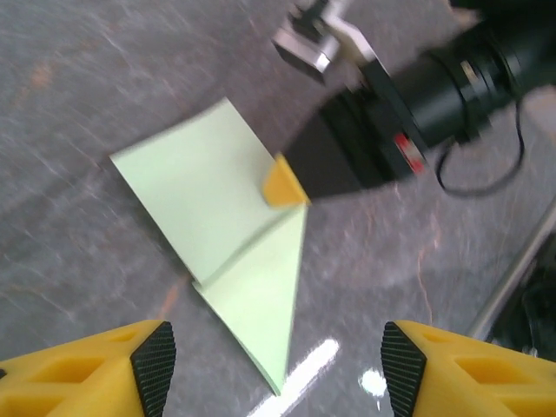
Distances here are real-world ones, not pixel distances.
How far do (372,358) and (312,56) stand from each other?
225 millimetres

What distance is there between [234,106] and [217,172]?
70mm

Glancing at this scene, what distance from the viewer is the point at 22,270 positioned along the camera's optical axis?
0.638 ft

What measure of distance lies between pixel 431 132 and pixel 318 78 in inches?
3.39

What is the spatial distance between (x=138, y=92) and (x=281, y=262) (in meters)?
0.170

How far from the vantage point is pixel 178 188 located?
0.246 metres

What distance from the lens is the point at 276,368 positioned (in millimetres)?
227

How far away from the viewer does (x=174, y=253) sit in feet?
0.761

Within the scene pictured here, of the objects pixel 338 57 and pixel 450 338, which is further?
pixel 338 57

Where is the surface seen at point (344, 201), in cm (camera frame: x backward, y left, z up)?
(-30.7, -6.3, 0.7)

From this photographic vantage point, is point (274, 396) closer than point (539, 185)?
Yes

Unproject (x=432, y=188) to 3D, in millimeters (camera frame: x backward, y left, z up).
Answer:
(-361, -168, 23)

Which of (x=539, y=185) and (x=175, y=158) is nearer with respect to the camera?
(x=175, y=158)

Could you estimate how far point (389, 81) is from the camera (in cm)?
17.3

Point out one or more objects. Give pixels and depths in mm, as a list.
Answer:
- paper (209, 195): 252 mm

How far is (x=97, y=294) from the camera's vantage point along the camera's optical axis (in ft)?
0.675

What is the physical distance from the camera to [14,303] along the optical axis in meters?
0.188

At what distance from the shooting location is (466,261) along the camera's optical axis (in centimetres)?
34.5
